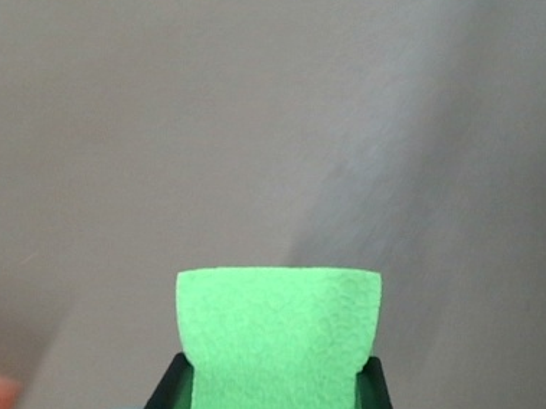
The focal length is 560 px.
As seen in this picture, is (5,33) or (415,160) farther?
(5,33)

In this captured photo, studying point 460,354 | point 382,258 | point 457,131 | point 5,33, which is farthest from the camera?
point 5,33

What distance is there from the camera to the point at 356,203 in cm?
29.3

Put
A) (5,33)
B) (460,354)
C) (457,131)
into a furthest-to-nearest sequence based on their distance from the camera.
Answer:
(5,33)
(457,131)
(460,354)

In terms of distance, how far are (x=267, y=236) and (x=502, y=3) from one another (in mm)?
205

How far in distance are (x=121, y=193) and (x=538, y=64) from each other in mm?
249

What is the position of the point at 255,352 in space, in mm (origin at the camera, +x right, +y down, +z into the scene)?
(-4, 40, 152)

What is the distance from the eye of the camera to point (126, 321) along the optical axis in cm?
28.3

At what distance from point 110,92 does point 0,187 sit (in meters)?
0.080

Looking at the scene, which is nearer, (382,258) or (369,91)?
(382,258)

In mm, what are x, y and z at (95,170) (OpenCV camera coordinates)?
(-97, -19, 315)

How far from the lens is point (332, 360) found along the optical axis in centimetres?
14.9

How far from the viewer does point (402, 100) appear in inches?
12.34

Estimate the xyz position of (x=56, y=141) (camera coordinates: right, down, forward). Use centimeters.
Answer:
(-12.2, -3.6, 32.5)

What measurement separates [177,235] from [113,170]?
5.5cm

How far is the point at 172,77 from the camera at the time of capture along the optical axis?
0.334 metres

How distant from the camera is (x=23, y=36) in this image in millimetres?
355

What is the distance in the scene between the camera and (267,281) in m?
0.156

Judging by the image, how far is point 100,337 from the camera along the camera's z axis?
281 mm

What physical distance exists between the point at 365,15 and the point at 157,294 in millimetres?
205

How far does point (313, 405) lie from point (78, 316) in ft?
0.577

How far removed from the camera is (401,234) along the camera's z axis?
285 mm
